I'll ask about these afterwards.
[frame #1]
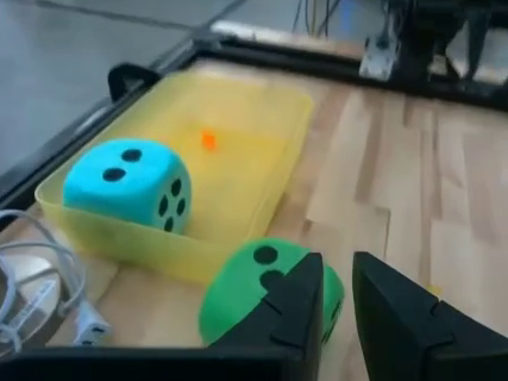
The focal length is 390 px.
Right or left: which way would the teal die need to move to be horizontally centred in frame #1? right
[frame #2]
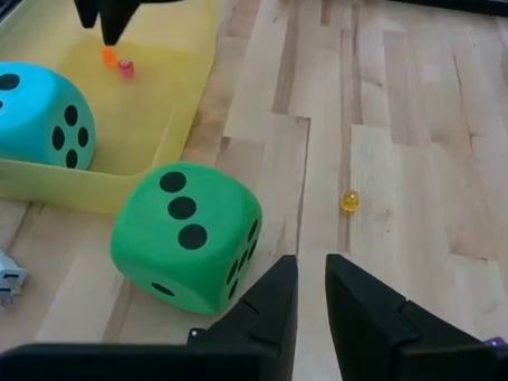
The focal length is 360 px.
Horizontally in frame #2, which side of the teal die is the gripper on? right
